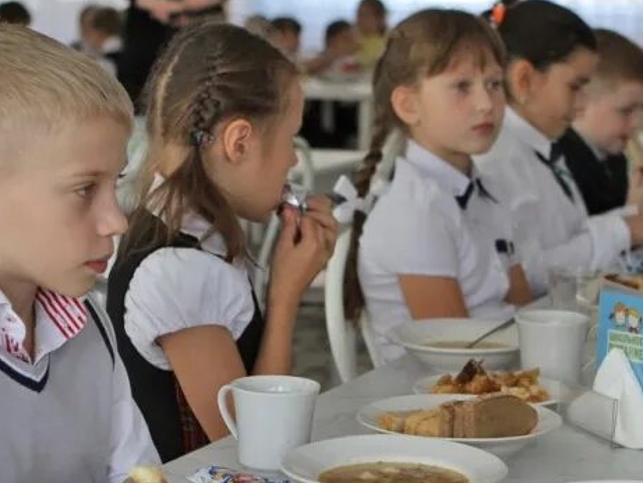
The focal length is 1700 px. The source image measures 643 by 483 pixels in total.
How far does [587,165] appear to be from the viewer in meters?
3.94

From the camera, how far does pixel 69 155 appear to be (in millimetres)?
1575

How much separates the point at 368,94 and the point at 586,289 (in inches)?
196

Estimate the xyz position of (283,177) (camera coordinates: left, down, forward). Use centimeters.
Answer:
(5, -9, 229)

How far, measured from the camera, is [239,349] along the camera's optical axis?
2.31 metres

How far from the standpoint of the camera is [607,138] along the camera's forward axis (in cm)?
392

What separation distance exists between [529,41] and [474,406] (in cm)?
193

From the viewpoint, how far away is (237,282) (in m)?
2.24

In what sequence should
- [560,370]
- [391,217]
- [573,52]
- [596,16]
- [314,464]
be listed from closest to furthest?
[314,464] < [560,370] < [391,217] < [573,52] < [596,16]

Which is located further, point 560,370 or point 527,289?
point 527,289

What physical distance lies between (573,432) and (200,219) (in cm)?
61

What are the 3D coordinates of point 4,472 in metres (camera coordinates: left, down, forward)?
(0.30, 0.22, 1.61)

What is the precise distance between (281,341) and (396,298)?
1.94 ft

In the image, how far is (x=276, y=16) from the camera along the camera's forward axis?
10525 millimetres

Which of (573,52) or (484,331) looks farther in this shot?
(573,52)

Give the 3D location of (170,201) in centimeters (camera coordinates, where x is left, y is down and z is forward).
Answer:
(20, -5, 221)

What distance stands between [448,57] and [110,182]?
1.42 m

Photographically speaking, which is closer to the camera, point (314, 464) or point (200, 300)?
point (314, 464)

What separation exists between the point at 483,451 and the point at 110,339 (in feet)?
1.30

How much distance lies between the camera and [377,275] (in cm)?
286

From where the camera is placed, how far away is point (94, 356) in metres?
1.73

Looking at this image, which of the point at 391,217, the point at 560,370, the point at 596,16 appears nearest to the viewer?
the point at 560,370

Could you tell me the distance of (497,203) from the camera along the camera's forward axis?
3.16 metres
